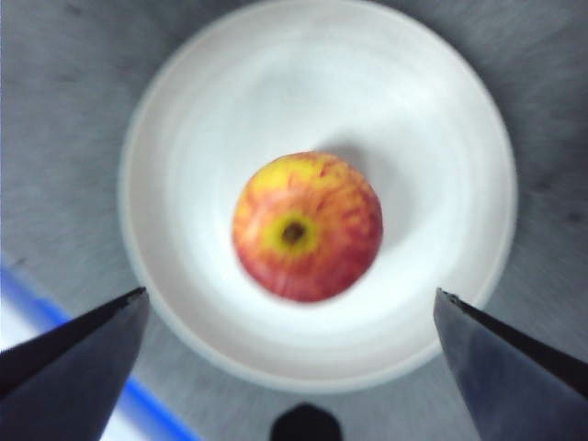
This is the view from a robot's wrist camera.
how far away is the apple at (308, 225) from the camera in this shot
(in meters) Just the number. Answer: 0.173
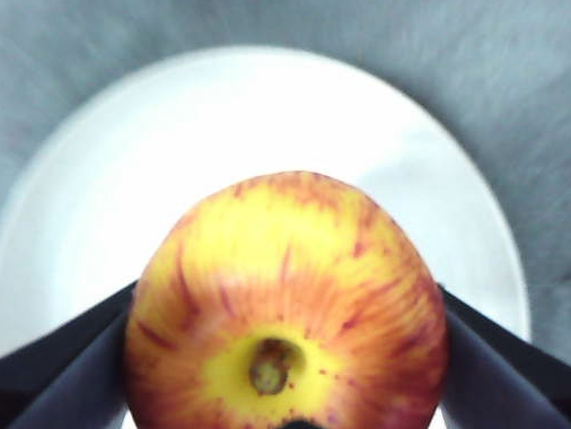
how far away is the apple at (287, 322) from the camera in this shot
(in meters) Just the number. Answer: 0.089
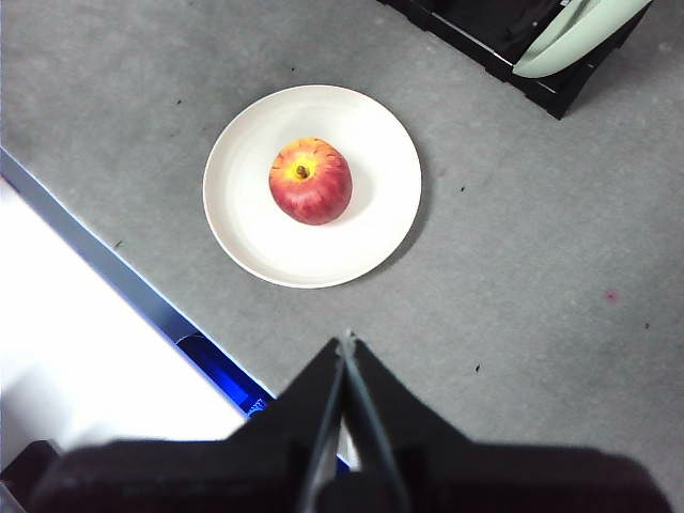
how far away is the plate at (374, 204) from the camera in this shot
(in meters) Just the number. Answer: 0.451
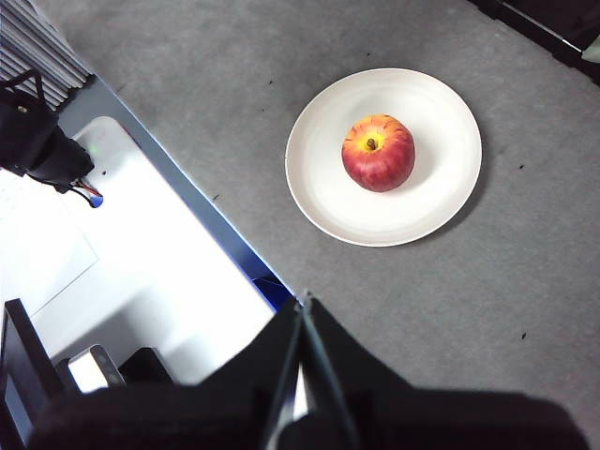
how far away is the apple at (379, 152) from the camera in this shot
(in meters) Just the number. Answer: 0.394
